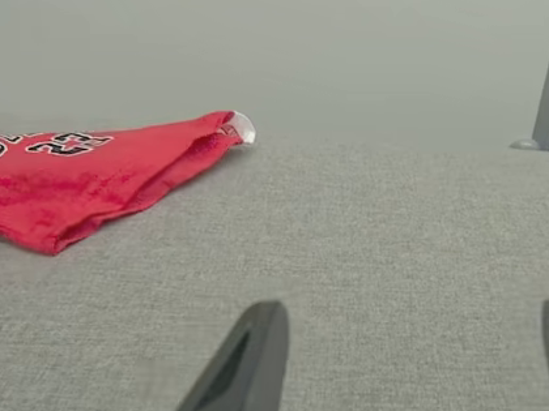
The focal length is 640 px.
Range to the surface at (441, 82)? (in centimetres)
73.1 centimetres.
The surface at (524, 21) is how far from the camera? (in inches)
26.8 inches.
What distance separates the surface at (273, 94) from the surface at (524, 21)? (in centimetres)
29.6 centimetres.
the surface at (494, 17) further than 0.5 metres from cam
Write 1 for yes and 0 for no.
1
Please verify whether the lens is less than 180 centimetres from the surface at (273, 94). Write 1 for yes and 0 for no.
1
